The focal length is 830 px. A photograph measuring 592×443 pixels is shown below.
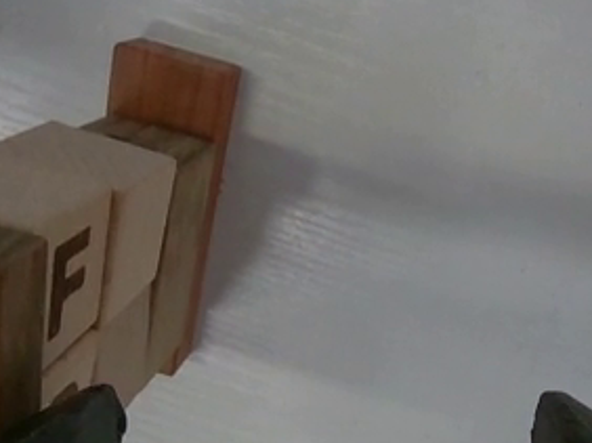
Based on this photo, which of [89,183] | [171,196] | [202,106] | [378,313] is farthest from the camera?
[378,313]

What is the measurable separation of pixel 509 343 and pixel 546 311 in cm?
1.4

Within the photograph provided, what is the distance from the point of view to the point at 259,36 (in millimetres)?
219

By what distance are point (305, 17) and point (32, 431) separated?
131 mm

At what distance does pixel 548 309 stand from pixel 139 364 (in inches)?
4.32

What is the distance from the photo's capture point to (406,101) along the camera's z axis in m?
0.214

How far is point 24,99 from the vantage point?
239 millimetres

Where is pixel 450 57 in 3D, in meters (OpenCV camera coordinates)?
(0.039, -0.040, 0.209)

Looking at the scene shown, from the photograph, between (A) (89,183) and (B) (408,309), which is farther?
(B) (408,309)

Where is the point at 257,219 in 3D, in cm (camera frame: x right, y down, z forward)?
(-1.1, 0.0, 23.4)

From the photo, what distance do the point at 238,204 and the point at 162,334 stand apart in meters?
0.043

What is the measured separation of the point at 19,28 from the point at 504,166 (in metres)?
0.135

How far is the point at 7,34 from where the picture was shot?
23.5 cm

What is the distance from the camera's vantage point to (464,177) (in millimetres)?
217

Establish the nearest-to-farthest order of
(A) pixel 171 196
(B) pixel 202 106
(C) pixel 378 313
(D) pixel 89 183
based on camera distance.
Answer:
(D) pixel 89 183, (A) pixel 171 196, (B) pixel 202 106, (C) pixel 378 313

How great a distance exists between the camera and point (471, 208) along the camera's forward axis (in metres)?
0.219

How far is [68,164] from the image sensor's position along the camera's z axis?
16.3 centimetres

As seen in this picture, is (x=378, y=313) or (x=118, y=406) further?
(x=378, y=313)

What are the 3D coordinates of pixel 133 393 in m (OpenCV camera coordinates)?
(-0.039, 0.042, 0.200)

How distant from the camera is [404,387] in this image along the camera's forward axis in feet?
0.784

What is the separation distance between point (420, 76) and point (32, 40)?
105 millimetres

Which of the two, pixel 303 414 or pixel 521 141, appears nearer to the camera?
pixel 521 141

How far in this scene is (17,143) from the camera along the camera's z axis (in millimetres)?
168
